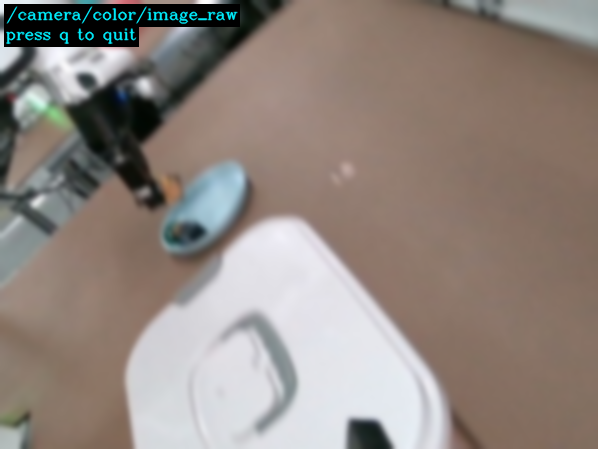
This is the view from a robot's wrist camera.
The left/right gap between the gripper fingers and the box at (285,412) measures 0.067 m to the right.
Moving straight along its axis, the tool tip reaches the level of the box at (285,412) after 0.258 m.
